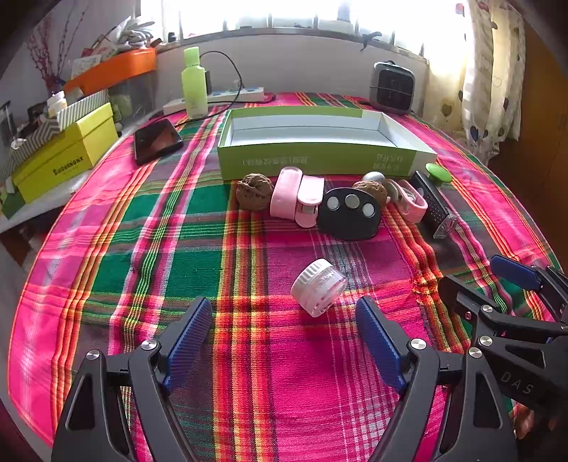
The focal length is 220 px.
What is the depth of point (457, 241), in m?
0.15
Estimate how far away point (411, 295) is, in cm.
12.2
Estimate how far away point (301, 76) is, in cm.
54.9
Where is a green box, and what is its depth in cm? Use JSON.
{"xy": [251, 129], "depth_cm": 29.4}
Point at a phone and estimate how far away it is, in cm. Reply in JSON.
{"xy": [158, 138], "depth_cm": 27.2}
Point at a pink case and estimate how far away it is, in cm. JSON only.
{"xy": [284, 194], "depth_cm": 15.3}
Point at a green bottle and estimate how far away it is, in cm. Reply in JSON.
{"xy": [194, 74], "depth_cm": 29.9}
